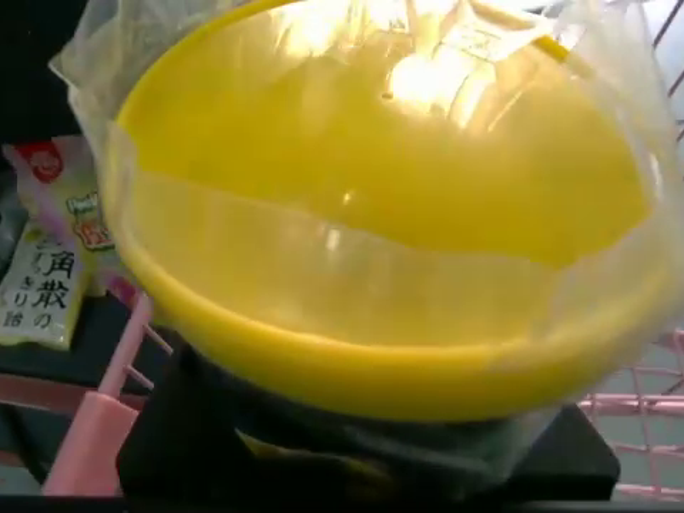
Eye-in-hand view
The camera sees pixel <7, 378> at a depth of 46.3 centimetres.
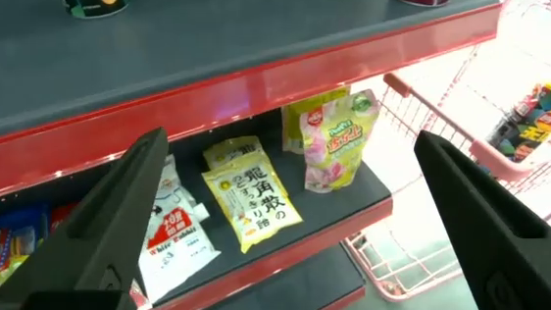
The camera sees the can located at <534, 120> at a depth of 49.2 centimetres.
